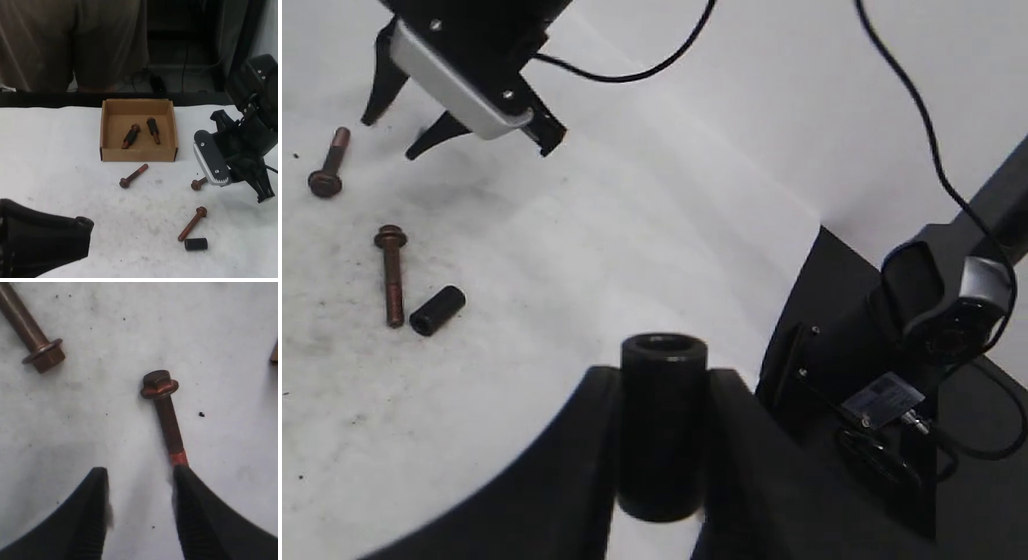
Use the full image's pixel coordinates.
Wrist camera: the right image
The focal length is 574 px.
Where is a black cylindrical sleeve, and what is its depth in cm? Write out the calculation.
Pixel: (663, 433)
Opposite edges: (662, 522), (665, 333)
Size in pixels = √((665 − 662)² + (522 − 333)²) = 189 px
Real size ≈ 3.6 cm
Depth = focal length × real size ÷ size in pixels = 574 × 3.6 ÷ 189 = 10.9 cm
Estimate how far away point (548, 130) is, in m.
0.39
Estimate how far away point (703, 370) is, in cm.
11.1
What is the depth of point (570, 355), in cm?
41.2
